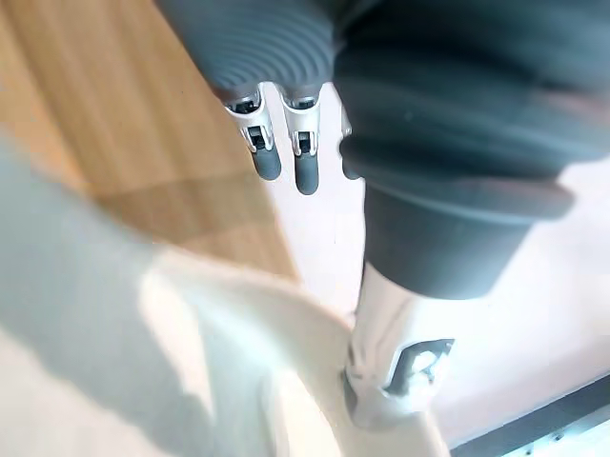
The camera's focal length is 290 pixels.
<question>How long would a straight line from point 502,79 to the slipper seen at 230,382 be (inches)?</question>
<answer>5.8</answer>
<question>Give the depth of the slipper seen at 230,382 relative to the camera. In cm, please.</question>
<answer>13.6</answer>
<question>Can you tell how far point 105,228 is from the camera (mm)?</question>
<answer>91</answer>
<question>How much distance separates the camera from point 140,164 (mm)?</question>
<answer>113</answer>
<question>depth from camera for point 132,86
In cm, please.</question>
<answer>10.7</answer>
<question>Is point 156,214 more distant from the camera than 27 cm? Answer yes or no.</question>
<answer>No</answer>
